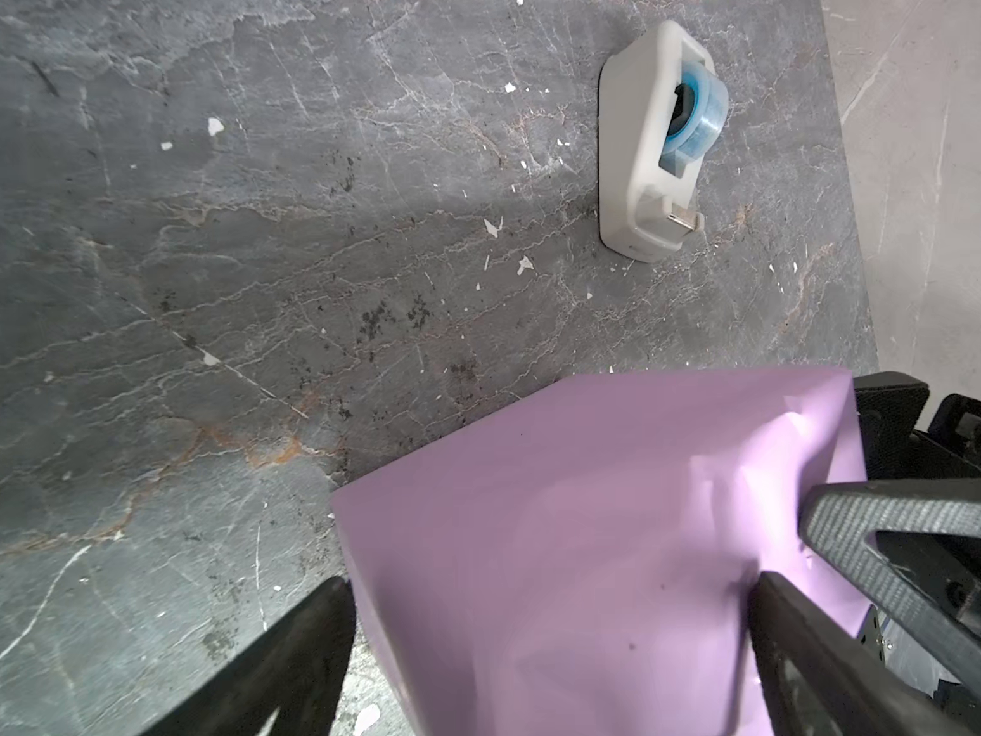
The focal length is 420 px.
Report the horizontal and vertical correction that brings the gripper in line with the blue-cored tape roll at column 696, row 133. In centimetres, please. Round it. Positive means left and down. [-8, -9]
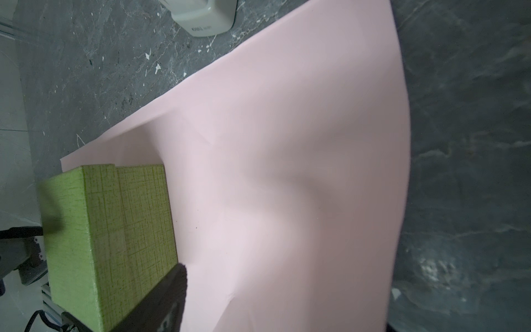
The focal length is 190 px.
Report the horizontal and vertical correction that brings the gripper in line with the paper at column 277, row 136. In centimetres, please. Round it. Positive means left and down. [-2, -4]
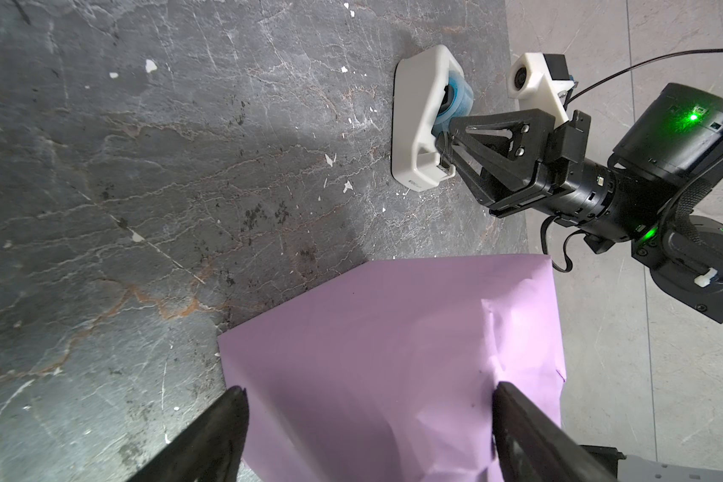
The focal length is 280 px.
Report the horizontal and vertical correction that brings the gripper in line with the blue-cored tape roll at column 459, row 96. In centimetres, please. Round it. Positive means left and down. [-8, -8]
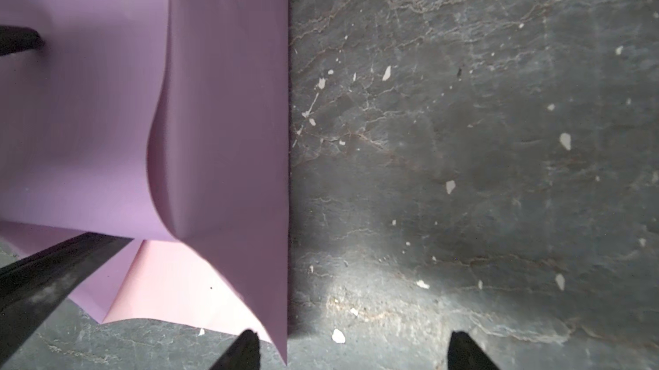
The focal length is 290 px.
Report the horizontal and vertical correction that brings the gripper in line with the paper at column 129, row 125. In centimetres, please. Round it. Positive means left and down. [7, -6]
